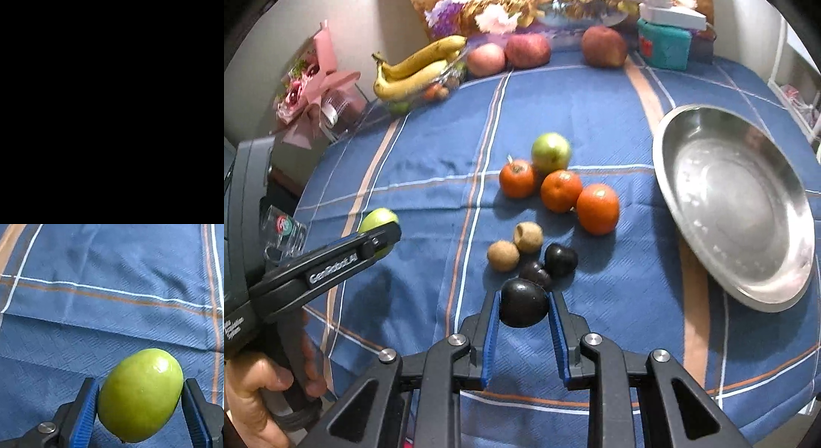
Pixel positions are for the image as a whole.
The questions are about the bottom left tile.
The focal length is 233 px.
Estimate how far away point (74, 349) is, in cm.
17.8
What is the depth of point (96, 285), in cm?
20.4
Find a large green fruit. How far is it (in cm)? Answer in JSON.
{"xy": [140, 400], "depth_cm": 10.1}
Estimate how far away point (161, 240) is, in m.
0.236
